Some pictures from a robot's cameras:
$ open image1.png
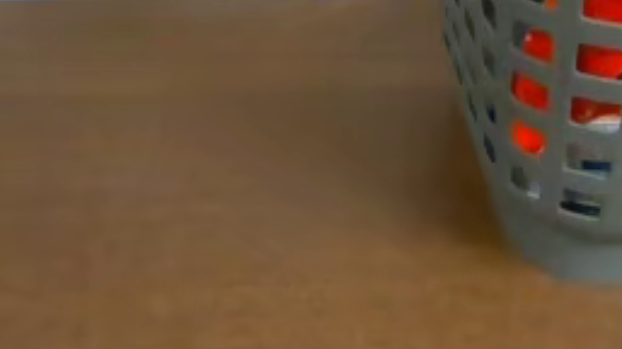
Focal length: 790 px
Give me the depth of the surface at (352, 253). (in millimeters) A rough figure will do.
371 millimeters.
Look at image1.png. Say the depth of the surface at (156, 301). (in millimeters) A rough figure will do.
350 millimeters.
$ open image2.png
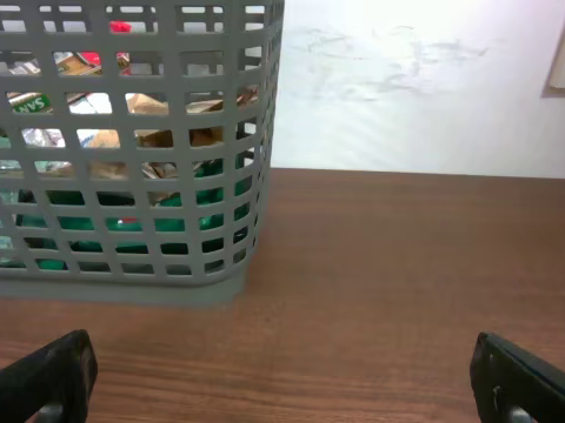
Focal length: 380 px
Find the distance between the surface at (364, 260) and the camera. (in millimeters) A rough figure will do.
408 millimeters.
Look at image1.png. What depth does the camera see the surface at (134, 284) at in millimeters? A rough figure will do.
359 millimeters.
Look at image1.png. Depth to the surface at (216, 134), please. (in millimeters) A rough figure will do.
455 millimeters.
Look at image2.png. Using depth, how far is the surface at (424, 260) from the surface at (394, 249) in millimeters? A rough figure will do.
33 millimeters.
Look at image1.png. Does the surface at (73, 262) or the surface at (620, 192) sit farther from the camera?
The surface at (73, 262).
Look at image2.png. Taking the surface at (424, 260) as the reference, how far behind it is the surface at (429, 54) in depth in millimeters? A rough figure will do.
111 millimeters.
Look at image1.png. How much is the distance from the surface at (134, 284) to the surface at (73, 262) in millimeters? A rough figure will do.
34 millimeters.
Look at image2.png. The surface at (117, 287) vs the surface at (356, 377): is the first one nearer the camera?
No.
